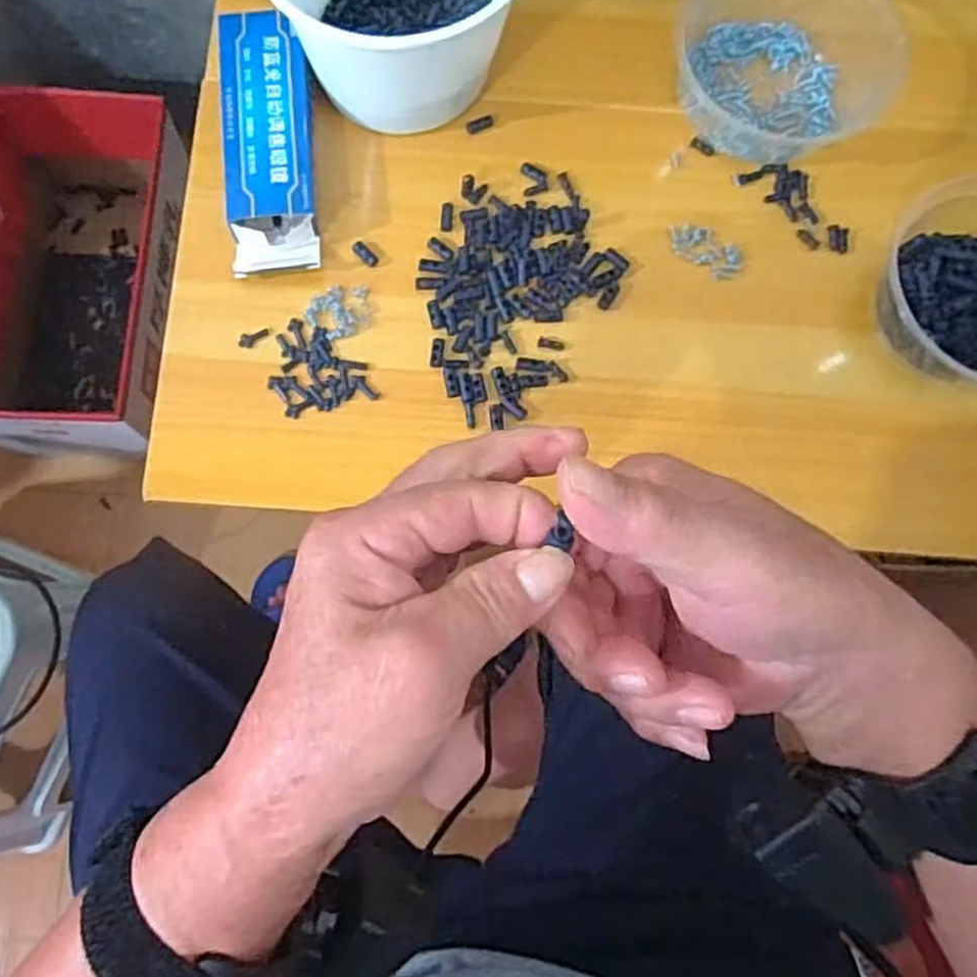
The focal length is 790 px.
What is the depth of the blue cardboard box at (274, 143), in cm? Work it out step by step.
Opposite edges: (261, 10), (277, 272)
Actual size ~ 17.3 cm
Apparent size = sqrt((277 - 261)**2 + (272 - 10)**2) = 262 px
Depth = focal length * actual size / apparent size = 790 * 17.3 / 262 = 52.2 cm
